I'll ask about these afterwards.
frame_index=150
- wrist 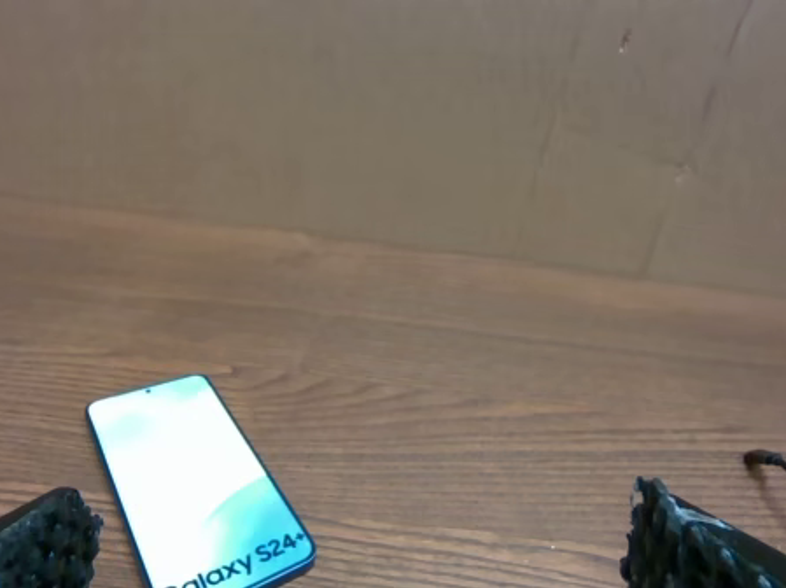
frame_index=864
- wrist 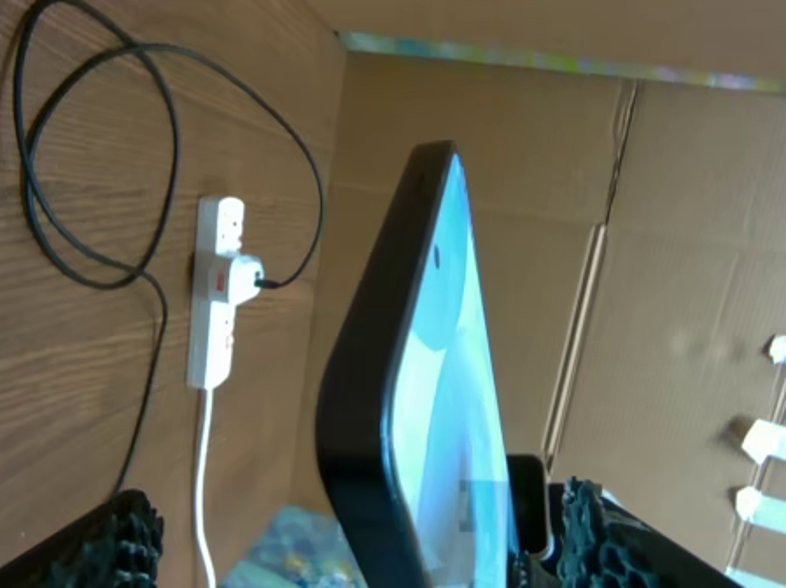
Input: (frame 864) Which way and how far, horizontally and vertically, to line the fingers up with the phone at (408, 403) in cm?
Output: Needs 0.6 cm to the right and 3.4 cm up to point at the phone at (408, 403).
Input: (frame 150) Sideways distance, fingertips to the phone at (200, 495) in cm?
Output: 8.5 cm to the left, approximately.
